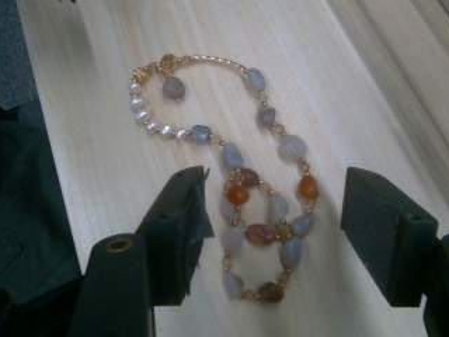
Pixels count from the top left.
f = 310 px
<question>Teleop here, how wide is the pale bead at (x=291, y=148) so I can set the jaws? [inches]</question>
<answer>It's about 0.4 in across.</answer>
